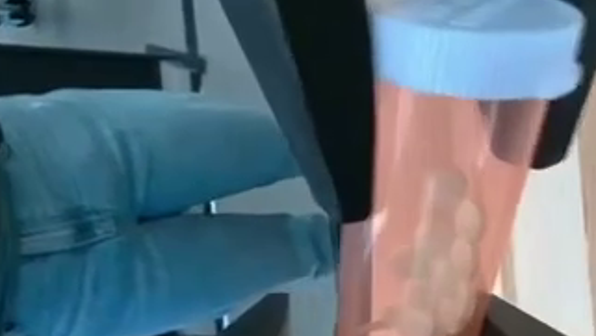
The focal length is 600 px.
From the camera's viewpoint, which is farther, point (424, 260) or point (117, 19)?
point (117, 19)

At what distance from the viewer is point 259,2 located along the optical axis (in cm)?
6.6

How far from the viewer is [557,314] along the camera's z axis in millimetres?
268

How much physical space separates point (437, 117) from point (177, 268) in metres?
0.989

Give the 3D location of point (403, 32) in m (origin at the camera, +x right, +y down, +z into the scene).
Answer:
(0.011, -0.014, 0.063)

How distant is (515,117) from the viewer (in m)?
0.065

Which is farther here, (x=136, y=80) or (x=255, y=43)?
(x=136, y=80)

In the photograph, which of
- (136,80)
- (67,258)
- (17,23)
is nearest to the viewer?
(67,258)

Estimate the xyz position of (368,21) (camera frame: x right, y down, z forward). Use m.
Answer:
(0.008, -0.016, 0.066)

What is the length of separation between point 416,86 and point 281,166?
110.0 centimetres

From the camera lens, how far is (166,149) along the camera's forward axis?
994 mm

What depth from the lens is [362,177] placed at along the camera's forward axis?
2.85 inches

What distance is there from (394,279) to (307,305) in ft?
5.359

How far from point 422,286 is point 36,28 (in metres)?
3.481

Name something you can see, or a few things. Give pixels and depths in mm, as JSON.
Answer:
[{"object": "white ribbed cap", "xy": [478, 41], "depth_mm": 60}]

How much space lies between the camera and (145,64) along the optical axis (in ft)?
6.826

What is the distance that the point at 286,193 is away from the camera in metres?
1.654

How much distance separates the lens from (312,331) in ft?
5.449
